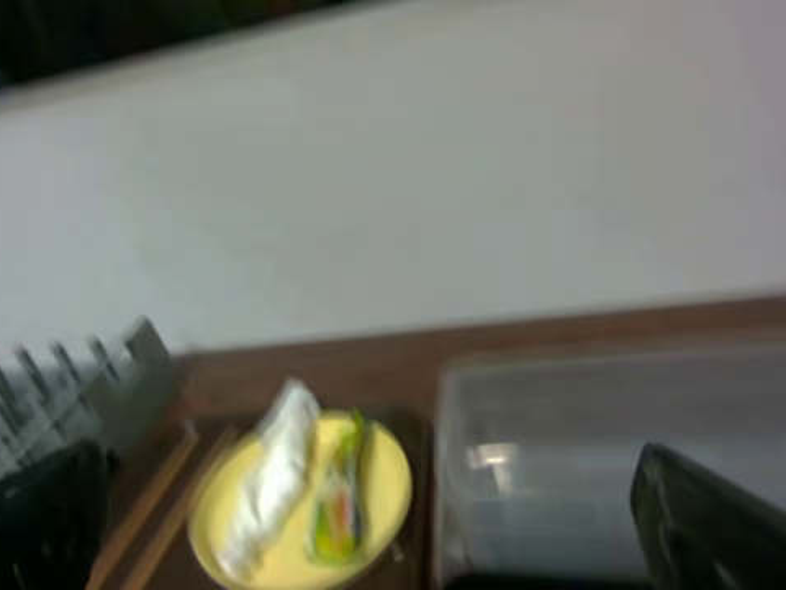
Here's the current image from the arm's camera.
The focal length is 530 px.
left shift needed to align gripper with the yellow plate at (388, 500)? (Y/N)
N
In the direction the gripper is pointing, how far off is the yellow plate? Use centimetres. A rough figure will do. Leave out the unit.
24
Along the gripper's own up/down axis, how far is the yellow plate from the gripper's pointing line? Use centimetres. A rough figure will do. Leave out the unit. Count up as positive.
-25
